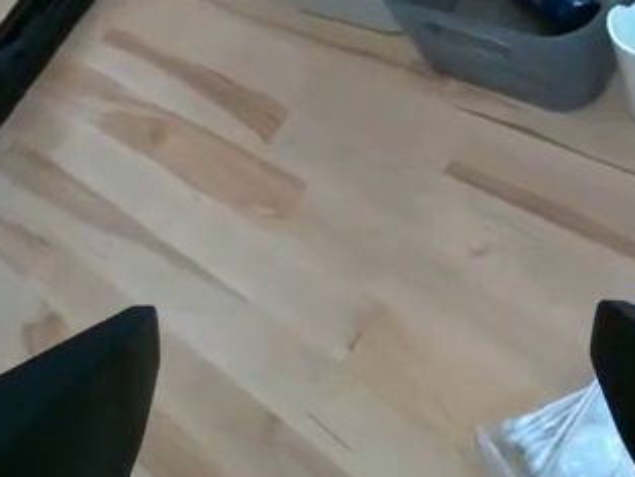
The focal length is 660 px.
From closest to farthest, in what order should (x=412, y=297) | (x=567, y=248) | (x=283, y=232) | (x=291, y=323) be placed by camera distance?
(x=567, y=248)
(x=412, y=297)
(x=291, y=323)
(x=283, y=232)

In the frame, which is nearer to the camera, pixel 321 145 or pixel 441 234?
pixel 441 234

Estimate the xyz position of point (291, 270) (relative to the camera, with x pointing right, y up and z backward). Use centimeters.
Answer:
(-1.7, -2.1, -42.9)

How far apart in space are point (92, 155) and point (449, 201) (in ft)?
1.013

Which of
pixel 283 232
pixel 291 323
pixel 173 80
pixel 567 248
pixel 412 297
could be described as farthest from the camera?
pixel 173 80

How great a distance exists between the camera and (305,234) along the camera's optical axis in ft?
1.428

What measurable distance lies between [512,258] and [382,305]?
3.13 inches

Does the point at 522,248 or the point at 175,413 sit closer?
the point at 522,248

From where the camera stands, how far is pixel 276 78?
1.631 feet

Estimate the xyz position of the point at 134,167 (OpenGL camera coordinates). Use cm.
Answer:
(-14.3, 5.6, -52.4)

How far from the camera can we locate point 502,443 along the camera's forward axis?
0.335 m

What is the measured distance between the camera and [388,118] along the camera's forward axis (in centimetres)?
44.2

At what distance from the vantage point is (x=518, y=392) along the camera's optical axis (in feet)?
1.128

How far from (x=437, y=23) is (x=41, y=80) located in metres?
0.413

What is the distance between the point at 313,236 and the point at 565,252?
155 mm

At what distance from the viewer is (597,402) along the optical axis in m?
0.307

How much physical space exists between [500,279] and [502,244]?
2.0 cm

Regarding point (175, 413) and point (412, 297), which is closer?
point (412, 297)

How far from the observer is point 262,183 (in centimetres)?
46.5

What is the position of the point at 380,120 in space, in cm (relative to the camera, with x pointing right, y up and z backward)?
(4.2, 7.9, -44.4)

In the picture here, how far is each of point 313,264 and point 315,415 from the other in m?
0.093

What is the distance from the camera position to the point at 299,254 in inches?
16.95

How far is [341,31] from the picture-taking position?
19.19 inches
